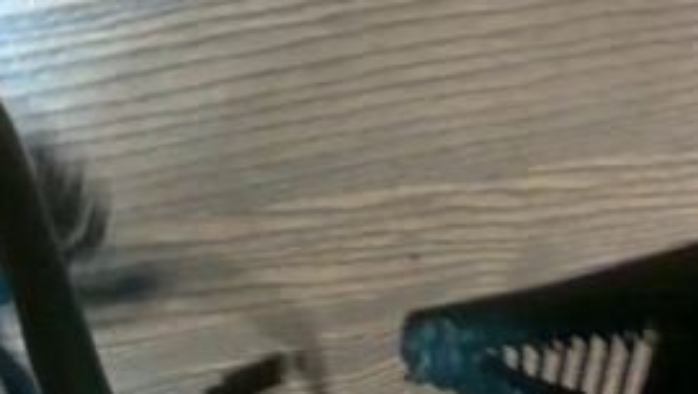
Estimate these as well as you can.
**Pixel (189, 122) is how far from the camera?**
Roughly 35.5 cm.

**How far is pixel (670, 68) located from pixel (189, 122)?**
That's roughly 32.8 cm.

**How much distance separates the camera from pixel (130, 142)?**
I'd say 34.0 cm.

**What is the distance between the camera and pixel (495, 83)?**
Estimated at 46.2 cm.

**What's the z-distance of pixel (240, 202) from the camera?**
Roughly 37.7 cm from the viewpoint.

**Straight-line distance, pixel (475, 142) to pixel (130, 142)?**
They're about 19.5 cm apart.

